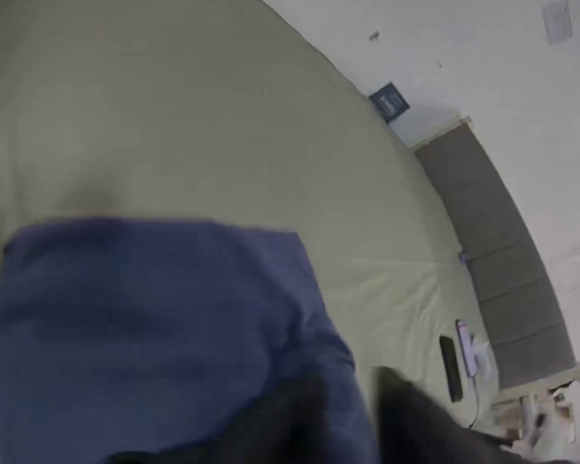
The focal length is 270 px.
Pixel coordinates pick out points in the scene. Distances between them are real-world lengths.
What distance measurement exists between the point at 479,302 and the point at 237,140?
89.6 centimetres

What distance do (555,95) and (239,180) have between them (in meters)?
1.672

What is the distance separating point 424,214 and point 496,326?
46.0 cm

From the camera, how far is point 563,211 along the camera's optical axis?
1.778 meters

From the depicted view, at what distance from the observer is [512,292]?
2.232ft

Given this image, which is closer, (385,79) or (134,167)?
(134,167)

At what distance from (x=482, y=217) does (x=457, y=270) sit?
0.284 meters

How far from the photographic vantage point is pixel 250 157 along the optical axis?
306 millimetres

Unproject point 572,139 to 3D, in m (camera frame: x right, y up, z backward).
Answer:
(1.784, 0.693, -1.068)

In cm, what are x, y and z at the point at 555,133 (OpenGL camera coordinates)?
(157.4, 68.1, -107.3)

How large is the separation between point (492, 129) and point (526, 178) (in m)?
0.711

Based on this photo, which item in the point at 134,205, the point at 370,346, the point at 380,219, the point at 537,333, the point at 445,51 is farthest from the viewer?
the point at 445,51

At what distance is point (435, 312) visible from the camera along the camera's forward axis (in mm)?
510

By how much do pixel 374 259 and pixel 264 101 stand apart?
29.5cm

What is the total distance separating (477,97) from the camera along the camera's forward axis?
99.1cm

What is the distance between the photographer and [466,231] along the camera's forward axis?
2.871 feet

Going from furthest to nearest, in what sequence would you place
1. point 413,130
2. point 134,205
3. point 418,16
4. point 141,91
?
point 413,130 → point 418,16 → point 141,91 → point 134,205

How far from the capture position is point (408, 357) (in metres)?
0.358

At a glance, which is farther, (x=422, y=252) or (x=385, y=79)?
(x=385, y=79)

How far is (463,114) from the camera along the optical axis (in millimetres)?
1086

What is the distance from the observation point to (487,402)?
51.5cm

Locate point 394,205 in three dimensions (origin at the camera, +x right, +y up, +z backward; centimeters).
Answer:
(23.8, 6.5, -59.9)
